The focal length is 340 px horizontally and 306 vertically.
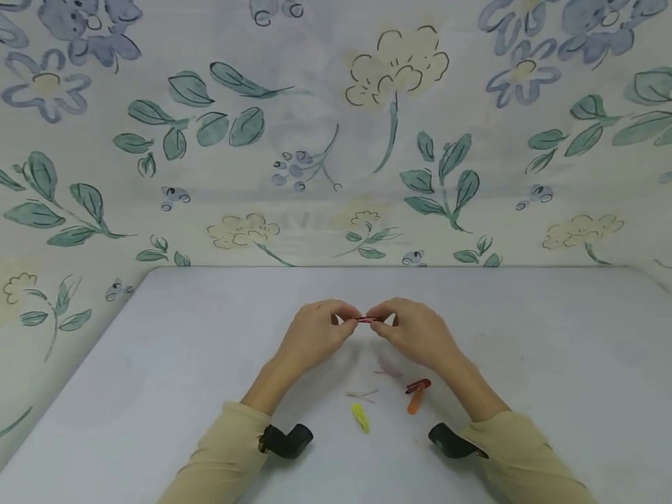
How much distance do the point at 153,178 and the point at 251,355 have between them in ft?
1.16

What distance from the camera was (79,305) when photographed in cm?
55.0

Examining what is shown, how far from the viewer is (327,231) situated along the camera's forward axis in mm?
632

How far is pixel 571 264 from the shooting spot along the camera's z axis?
66.2 centimetres

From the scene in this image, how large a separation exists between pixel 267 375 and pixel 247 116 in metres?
0.38

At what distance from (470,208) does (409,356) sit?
1.055ft

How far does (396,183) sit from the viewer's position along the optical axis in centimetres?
55.2

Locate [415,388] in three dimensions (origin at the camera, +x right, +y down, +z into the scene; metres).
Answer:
(0.112, 0.212, 0.477)

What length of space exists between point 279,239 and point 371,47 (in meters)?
0.37

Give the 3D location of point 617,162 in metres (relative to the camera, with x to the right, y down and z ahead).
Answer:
(0.431, -0.152, 0.509)

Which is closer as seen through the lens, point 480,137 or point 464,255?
point 480,137

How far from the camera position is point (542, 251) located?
64.8 cm

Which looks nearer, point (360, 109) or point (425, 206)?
point (360, 109)

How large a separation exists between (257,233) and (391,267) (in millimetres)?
279

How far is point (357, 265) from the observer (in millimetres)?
695

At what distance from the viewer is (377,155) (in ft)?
1.69

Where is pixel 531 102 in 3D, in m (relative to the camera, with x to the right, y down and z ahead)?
(0.272, -0.231, 0.465)

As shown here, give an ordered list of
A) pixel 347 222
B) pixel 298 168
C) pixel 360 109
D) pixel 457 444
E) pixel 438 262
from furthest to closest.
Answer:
pixel 438 262, pixel 347 222, pixel 298 168, pixel 360 109, pixel 457 444

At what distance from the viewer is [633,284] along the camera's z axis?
59.9cm

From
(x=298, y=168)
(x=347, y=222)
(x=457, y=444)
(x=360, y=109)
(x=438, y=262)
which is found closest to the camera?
(x=457, y=444)

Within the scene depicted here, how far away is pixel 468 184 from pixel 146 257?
0.61m

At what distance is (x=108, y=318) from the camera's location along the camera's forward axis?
62.0 centimetres
